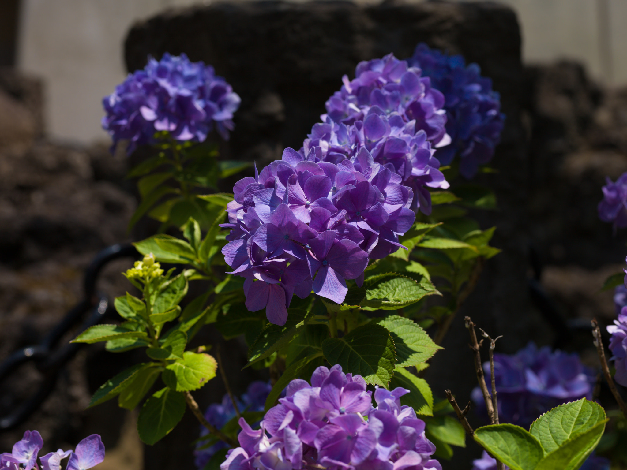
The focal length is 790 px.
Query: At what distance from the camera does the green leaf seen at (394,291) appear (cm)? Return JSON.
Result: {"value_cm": 67.3}
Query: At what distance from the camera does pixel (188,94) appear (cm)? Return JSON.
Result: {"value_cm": 91.5}
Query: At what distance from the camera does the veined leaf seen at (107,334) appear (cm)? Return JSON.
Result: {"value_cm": 74.2}
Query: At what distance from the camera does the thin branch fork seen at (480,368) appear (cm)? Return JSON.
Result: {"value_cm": 63.8}
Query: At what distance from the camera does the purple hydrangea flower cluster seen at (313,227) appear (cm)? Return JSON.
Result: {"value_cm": 61.6}
